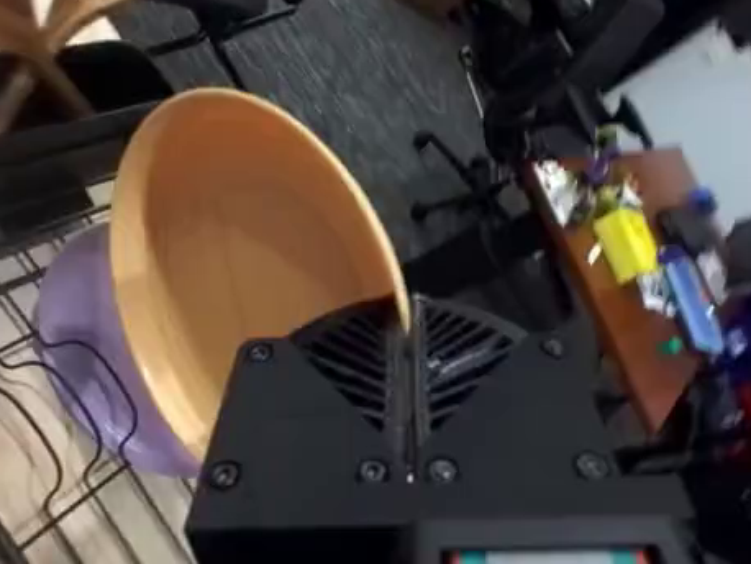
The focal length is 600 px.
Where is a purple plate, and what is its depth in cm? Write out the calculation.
Pixel: (91, 376)
Edge pixels: (58, 254), (143, 471)
Apparent size = √((143 − 58)² + (471 − 254)²) = 233 px
Real size ≈ 15.4 cm
Distance = focal length × real size ÷ apparent size = 600 × 15.4 ÷ 233 = 39.7 cm
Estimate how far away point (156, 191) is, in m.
0.241
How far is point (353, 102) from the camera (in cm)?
249.7
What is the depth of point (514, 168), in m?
2.199
